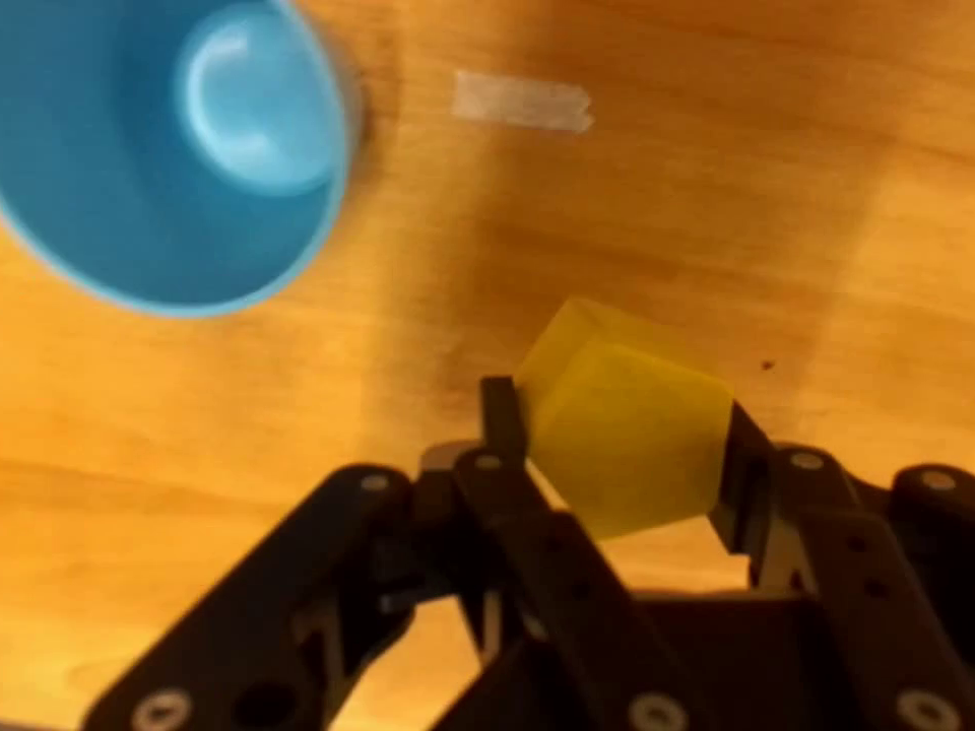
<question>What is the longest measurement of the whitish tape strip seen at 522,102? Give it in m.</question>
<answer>0.04 m</answer>
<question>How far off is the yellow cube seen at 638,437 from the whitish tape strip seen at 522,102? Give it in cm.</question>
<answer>13 cm</answer>
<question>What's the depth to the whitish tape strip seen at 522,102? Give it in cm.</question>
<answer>23 cm</answer>
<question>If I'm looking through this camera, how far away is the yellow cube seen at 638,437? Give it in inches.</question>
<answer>6 in</answer>
